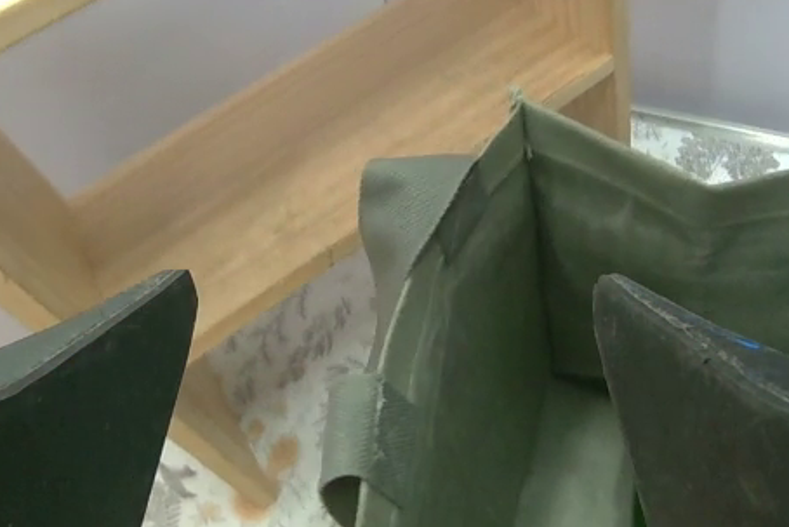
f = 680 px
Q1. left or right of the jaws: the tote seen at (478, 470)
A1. right

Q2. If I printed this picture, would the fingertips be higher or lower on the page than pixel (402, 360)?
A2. higher

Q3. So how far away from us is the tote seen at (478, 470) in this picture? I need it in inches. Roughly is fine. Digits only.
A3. 15

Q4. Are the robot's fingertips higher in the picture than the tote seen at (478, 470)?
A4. yes

